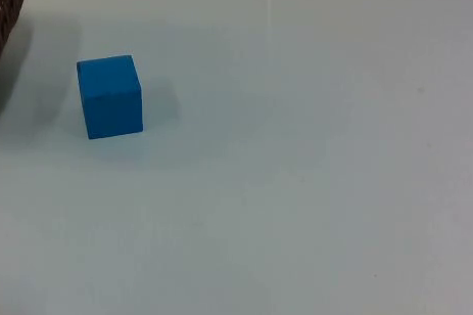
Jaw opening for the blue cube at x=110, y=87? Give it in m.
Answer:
Close to 0.049 metres.
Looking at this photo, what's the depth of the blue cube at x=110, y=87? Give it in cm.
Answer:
Depth: 51.6 centimetres.
